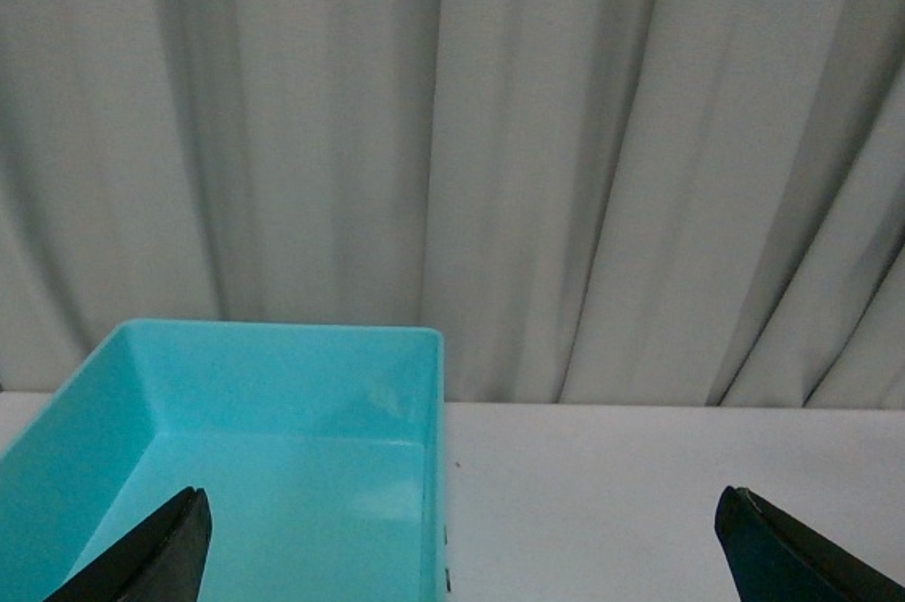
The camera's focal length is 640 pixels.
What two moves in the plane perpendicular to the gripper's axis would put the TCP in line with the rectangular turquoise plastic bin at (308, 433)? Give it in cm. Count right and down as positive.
-8.0, 24.0
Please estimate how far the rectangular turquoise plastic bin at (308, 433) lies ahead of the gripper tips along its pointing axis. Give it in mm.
338
